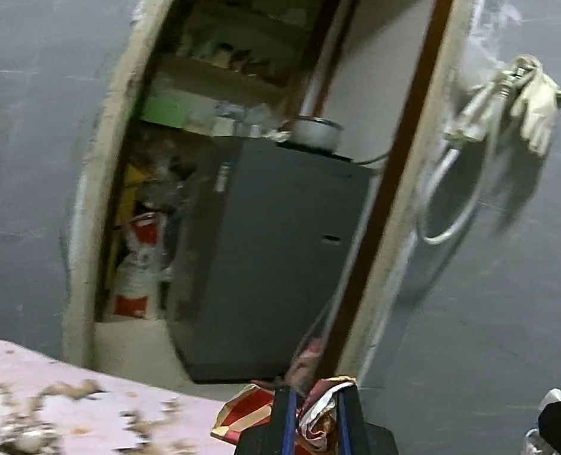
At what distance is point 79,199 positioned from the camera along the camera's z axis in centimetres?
60.3

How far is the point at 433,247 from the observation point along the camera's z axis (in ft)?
2.948

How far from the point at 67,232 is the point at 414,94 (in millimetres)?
895

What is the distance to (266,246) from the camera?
1151mm

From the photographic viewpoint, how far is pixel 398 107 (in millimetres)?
1250

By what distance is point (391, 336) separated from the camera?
92.8cm

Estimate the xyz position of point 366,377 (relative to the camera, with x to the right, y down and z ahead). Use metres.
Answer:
(0.241, 0.418, 0.943)

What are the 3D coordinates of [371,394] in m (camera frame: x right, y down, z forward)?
(0.264, 0.478, 0.957)

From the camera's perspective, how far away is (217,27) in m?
1.770

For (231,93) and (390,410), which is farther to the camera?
(231,93)

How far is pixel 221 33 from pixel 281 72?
0.413 meters

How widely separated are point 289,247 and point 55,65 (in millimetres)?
877

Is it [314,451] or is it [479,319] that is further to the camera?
[479,319]

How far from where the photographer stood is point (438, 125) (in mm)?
832

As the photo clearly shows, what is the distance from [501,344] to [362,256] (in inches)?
17.07

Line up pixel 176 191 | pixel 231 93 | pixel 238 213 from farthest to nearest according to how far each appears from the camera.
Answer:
pixel 231 93
pixel 176 191
pixel 238 213

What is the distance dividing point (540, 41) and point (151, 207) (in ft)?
5.113

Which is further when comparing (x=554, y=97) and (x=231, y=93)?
(x=231, y=93)

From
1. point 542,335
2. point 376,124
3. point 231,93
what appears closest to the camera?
point 542,335

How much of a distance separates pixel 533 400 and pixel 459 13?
39.64 inches

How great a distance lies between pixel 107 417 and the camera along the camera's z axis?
0.862ft

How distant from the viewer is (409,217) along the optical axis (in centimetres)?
87.5

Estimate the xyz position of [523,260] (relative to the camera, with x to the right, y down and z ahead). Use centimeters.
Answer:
(52.5, 4.9, 67.1)
